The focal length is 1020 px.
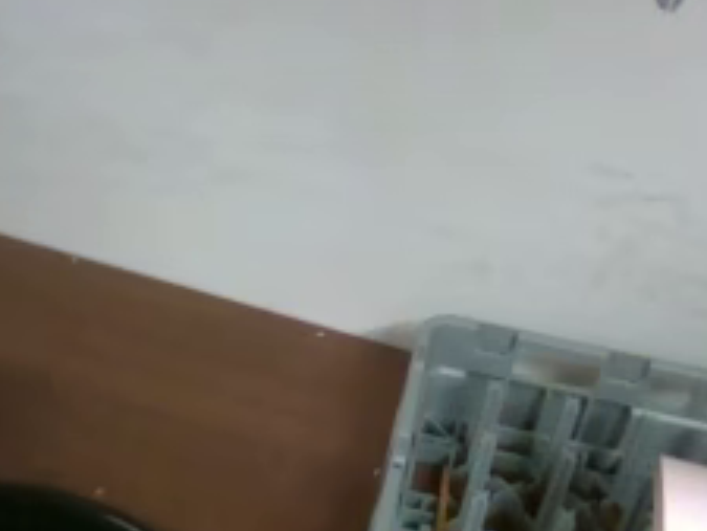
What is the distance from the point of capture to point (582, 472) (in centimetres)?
75.6

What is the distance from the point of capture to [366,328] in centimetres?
86.6

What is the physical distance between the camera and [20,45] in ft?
2.699

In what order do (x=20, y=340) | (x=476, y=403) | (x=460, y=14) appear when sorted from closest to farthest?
(x=460, y=14), (x=476, y=403), (x=20, y=340)

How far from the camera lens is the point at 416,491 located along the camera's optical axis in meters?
0.722

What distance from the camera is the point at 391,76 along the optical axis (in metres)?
0.742

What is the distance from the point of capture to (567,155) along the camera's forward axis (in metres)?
0.734

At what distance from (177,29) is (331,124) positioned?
133 mm

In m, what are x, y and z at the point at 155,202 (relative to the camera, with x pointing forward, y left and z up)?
(0.866, 0.167, 0.051)

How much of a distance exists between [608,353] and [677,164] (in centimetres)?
13.9

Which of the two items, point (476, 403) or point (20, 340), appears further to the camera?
point (20, 340)

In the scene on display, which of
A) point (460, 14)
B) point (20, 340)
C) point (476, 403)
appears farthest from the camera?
point (20, 340)

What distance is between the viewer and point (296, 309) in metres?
0.879

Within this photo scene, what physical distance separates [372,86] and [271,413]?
25.6 cm

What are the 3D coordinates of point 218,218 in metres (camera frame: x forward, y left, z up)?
(0.854, 0.112, 0.038)

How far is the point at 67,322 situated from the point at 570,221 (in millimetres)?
413

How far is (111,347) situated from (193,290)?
102mm

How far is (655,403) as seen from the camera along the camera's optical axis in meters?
0.737

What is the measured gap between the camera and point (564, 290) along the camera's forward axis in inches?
31.15

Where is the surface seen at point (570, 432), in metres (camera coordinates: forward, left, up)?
(0.760, -0.163, -0.126)

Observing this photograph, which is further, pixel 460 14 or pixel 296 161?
pixel 296 161

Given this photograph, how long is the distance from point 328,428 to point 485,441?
0.122 metres
